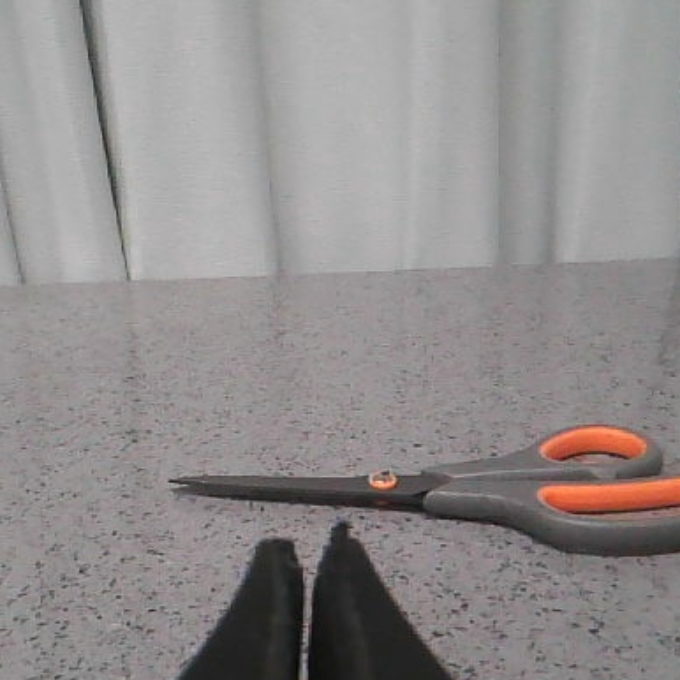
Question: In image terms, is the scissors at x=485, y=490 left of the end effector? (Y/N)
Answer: N

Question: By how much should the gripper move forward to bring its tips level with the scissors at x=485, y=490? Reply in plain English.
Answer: The scissors at x=485, y=490 lies ahead of the gripper tips, along the gripper axis, by 17.4 cm.

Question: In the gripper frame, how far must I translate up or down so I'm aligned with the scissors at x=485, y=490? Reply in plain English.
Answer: In the gripper's own frame, the vertical correction needed to align with the scissors at x=485, y=490 is 8.2 cm down.

